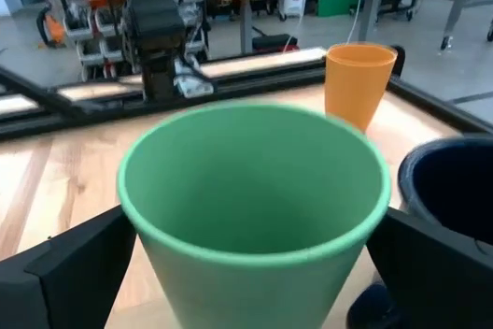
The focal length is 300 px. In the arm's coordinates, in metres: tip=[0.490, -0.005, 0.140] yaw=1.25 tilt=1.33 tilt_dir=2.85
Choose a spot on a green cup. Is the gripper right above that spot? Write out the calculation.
Green cup: pixel (256, 203)
Spot straight below the gripper: below the image
Gap right in the image ≈ 0.005 m
Gap up in the image ≈ 0.034 m
Image right, in the arm's axes = (cos(yaw), sin(yaw)) = (cos(1.25), sin(1.25)) = (0.315, 0.949)
Image up, in the arm's axes = (-sin(yaw), cos(yaw)) = (-0.949, 0.315)
Move = gap right * image right + gap up * image up = 0.005 * (0.315, 0.949) + 0.034 * (-0.949, 0.315) = (-0.031, 0.015) m
Goal = tip + move = (0.490, -0.005) + (-0.031, 0.015) = (0.459, 0.010) m
Length of the move = sqrt((-0.031)^2 + 0.015^2) = 0.034 m
Lined up (within 0.02 m)? 0.034 >= 0.02, so no
